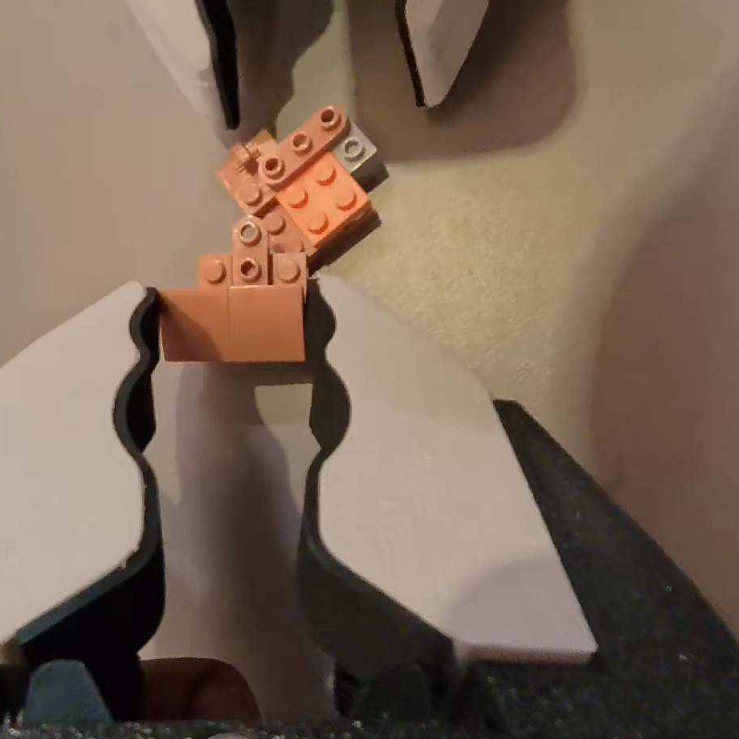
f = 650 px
Input: How far away does pixel (213, 430) sit from the point where this was shot?
Output: Depth: 15.6 cm.
Input: Determine whether pixel (51, 736) is positioned farther from the camera than pixel (667, 316). Answer yes or no.
Output: no
Input: Is pixel (22, 72) less than 12 cm from the camera? Answer yes or no.
Output: no
Input: Depth reading at pixel (81, 4)?
Output: Looks like 17.7 cm.
